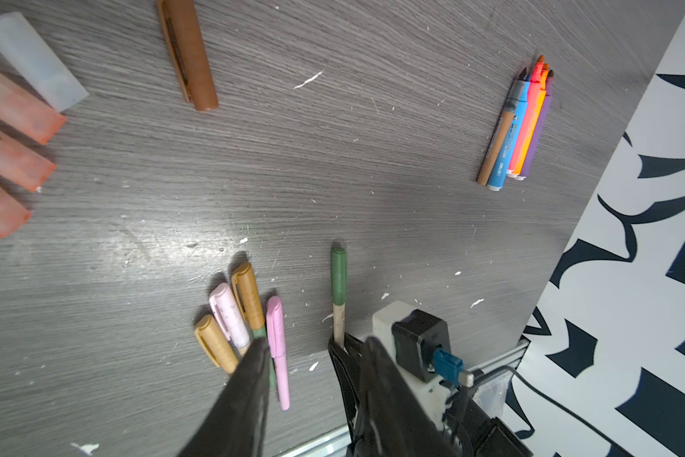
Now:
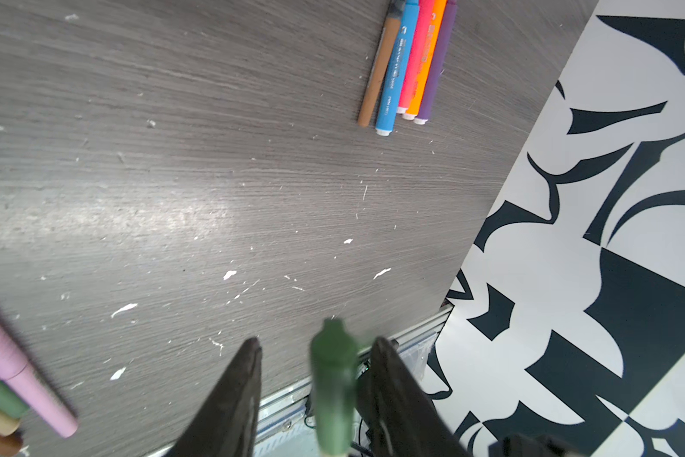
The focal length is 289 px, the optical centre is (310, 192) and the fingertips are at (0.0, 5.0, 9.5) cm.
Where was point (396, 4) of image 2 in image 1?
[511, 102]
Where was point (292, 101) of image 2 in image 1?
[441, 171]
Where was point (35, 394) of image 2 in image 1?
[282, 372]
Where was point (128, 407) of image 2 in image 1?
[311, 395]
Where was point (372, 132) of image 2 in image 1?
[486, 188]
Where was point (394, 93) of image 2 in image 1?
[505, 161]
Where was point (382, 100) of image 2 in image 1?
[496, 165]
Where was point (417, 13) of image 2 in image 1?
[525, 107]
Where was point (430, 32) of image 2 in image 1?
[533, 117]
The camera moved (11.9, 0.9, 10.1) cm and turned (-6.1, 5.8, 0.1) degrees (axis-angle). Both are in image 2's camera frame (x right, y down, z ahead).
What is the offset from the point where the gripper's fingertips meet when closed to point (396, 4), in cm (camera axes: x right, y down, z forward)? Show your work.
Match in image 1: (511, 102)
Lens distortion: small
Corrected for the turn = (511, 102) rotated by (6.1, -5.8, -0.1) degrees = (477, 74)
Disparity in x = 477 − 396 = 81 px
Pixels from centre = 477 − 310 = 167 px
Depth = (focal length × move right − pixels from centre × move ahead) / disparity = (289 × 11.9 − 167 × 10.1) / 81 = (3439.1 − 1686.7) / 81 = 1752.4 / 81 = 21.6 cm
Right of the camera ≈ 6.4 cm
Down from the camera ≈ -13.2 cm
Offset = (right, down, depth) − fingertips = (6.4, -13.2, 21.6) − (0.0, 5.0, 9.5) = (6.4, -18.2, 12.1) cm
Between the fingers? no
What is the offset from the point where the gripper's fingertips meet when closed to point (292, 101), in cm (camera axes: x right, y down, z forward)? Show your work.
Match in image 1: (441, 171)
Lens distortion: small
Corrected for the turn = (441, 171) rotated by (6.1, -5.8, -0.1) degrees = (409, 141)
Disparity in x = 409 − 292 = 117 px
Pixels from centre = 409 − 310 = 99 px
Depth = (focal length × move right − pixels from centre × move ahead) / disparity = (289 × 11.9 − 99 × 10.1) / 117 = (3439.1 − 999.9) / 117 = 2439.2 / 117 = 20.8 cm
Right of the camera ≈ -1.3 cm
Down from the camera ≈ -6.2 cm
Offset = (right, down, depth) − fingertips = (-1.3, -6.2, 20.8) − (0.0, 5.0, 9.5) = (-1.3, -11.2, 11.3) cm
Between the fingers? no
